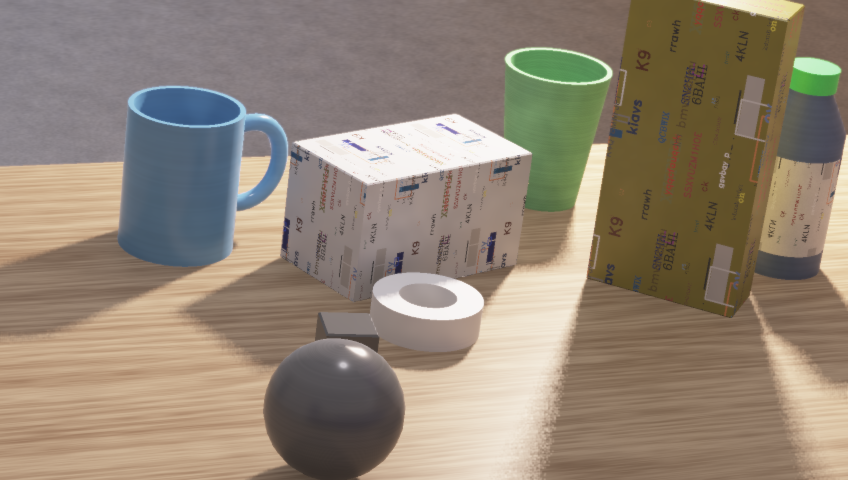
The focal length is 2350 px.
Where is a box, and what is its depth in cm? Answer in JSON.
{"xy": [694, 148], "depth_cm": 131.8}
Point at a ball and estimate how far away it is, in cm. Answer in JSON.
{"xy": [334, 409], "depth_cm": 107.1}
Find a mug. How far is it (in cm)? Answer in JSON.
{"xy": [189, 174], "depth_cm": 129.5}
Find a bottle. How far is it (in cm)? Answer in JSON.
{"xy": [803, 175], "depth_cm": 137.9}
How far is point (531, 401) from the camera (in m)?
1.213
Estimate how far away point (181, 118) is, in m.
1.347
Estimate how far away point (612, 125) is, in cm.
133.3
